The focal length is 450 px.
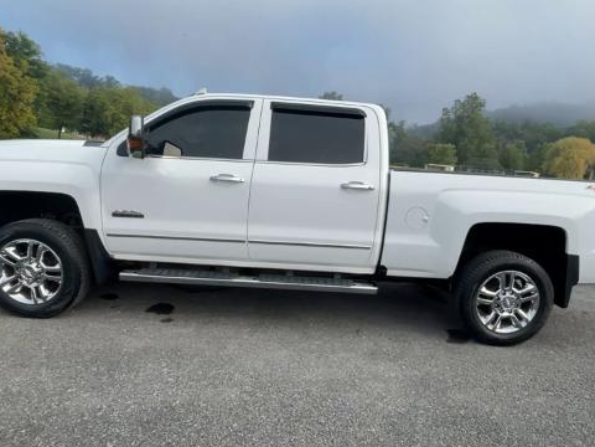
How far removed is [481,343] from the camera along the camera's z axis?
12.9 ft

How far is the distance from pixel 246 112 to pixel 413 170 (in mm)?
1520

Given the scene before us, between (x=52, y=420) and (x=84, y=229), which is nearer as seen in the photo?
(x=52, y=420)

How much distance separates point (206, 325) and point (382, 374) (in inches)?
61.1

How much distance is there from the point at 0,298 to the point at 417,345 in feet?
11.7

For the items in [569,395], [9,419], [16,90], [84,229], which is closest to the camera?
[9,419]

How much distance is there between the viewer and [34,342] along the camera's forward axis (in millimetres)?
3365

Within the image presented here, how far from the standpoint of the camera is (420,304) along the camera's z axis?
4.95 metres

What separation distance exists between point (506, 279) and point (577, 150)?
8772 centimetres

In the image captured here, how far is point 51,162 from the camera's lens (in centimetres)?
374

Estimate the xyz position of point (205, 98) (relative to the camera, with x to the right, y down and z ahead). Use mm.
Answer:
(-803, -1081, 3864)

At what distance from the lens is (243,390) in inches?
114

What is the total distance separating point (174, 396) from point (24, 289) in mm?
1988

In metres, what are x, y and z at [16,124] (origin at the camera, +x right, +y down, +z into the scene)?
(-32.85, -11.53, 51.64)

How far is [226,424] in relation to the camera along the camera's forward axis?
253 cm

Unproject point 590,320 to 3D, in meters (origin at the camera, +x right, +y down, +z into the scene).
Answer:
(3.06, 1.02, 4.73)

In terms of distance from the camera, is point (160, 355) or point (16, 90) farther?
point (16, 90)

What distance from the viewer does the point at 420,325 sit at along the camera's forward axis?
428cm

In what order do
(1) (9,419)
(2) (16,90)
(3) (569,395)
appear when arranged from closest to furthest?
(1) (9,419) → (3) (569,395) → (2) (16,90)

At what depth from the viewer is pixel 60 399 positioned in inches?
105

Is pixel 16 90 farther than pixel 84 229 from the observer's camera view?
Yes

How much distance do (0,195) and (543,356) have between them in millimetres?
4872

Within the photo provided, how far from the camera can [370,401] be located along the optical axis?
113 inches
